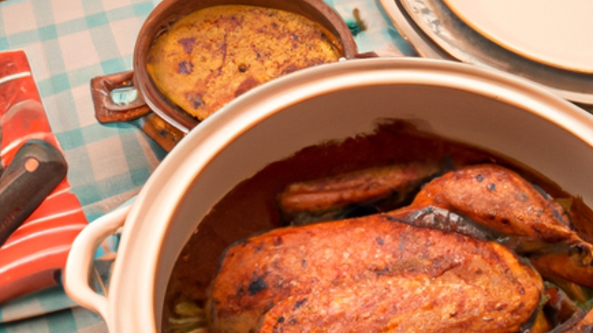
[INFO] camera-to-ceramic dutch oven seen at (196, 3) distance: 27 inches
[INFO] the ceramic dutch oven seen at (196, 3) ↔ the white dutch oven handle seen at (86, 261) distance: 10 inches
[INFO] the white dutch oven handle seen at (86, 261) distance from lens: 20 inches
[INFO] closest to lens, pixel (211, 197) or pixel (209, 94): pixel (211, 197)
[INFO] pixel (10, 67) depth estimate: 29 inches
